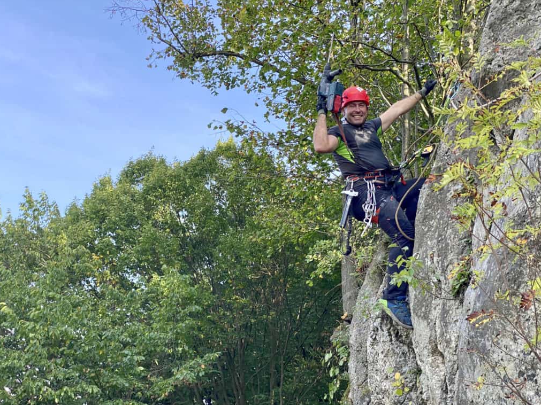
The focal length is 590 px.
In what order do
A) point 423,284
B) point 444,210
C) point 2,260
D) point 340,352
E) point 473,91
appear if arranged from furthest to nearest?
point 2,260
point 340,352
point 444,210
point 423,284
point 473,91

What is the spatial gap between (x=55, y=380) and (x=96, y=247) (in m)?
7.82

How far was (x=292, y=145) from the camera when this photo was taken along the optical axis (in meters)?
13.4

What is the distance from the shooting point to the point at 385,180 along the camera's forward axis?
20.7 ft

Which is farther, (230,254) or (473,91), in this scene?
(230,254)

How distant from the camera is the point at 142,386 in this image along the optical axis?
55.6 feet

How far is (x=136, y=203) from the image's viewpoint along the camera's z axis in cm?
2479

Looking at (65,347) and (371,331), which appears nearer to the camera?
(371,331)

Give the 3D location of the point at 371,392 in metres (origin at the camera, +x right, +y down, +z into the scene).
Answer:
(1.17, 2.22, 6.89)

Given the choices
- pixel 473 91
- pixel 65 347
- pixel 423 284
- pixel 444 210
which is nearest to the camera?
pixel 473 91

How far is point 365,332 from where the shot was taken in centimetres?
775

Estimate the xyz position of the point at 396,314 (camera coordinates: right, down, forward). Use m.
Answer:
(1.34, 1.20, 6.31)

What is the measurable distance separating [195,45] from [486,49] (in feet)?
31.6

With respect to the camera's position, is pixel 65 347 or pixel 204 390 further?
pixel 204 390

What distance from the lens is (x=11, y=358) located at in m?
15.0

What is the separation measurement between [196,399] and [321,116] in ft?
64.3

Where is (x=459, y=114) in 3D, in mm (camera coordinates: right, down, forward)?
(1048, -490, 3280)

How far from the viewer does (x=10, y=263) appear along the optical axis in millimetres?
21527

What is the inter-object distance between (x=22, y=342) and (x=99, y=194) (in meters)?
9.05

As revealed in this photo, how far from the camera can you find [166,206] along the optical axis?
24.0 m

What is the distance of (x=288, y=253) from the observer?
2269cm

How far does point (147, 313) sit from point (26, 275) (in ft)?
14.3

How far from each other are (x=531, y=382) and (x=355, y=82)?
24.4 ft
